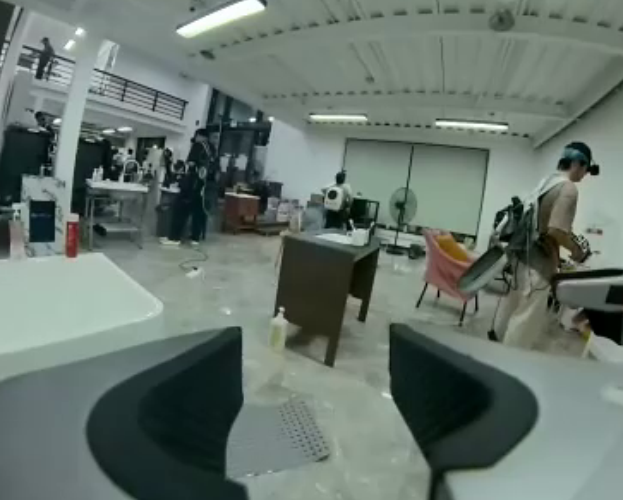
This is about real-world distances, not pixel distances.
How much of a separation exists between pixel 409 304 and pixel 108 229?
3.64 metres

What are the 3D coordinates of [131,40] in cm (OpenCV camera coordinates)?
(-245.3, -263.0, 231.9)

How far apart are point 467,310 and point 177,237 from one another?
3959 mm

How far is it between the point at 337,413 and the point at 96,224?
332.8 cm

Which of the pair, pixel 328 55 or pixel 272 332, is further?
pixel 328 55

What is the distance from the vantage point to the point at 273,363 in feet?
5.19

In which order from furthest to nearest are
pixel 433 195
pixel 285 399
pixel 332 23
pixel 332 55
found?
1. pixel 433 195
2. pixel 332 55
3. pixel 332 23
4. pixel 285 399

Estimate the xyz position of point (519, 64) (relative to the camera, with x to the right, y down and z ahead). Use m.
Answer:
(2.482, -2.088, 2.026)

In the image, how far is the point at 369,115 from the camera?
4.50 meters

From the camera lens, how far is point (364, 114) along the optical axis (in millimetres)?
4360

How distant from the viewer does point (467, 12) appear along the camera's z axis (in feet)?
4.91

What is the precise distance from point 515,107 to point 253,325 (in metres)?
4.56

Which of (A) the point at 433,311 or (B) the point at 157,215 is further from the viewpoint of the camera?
(B) the point at 157,215

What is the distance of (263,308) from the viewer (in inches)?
89.80

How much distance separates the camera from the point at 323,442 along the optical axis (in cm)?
105.5

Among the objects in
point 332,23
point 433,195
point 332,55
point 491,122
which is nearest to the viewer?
point 332,23

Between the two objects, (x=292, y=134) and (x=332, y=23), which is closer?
(x=332, y=23)

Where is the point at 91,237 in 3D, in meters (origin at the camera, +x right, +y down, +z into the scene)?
(-2.584, -0.041, 2.563)

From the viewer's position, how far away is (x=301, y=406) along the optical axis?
1252 millimetres

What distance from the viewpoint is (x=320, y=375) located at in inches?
60.17

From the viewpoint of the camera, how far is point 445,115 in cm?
407.0

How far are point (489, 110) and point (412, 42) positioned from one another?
1916mm

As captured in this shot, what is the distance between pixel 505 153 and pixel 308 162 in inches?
161.89
